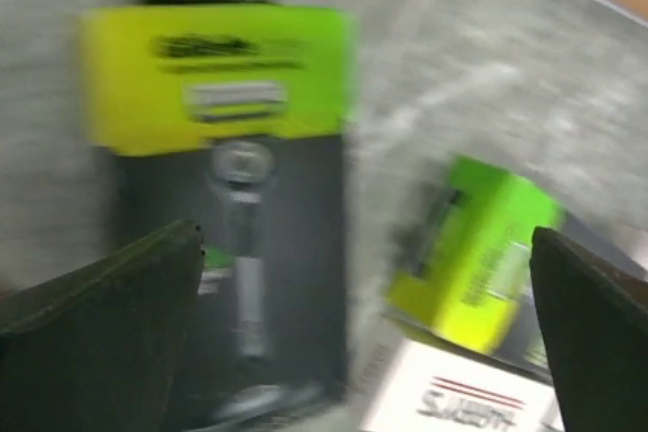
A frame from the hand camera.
To be level with the white box located at [425, 390], the gripper must still advance 0.038 m.
The left/right gap between the gripper fingers and the white box located at [425, 390] measures 0.027 m to the right.
